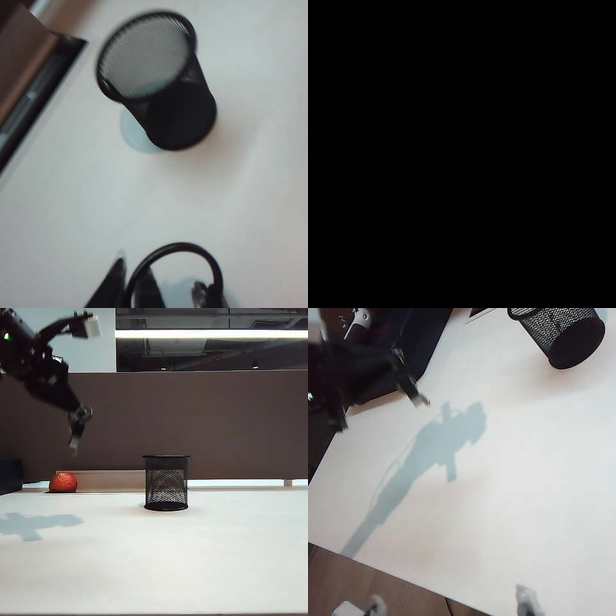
1. What's the horizontal offset of the basket @ (560, 330) from the tool tip in this view? Roughly is fine.
0.10 m to the right
2. Along the line the hand is pointing, how far ahead of the fingertips does the basket @ (560, 330) lie? Roughly is fine.
0.40 m
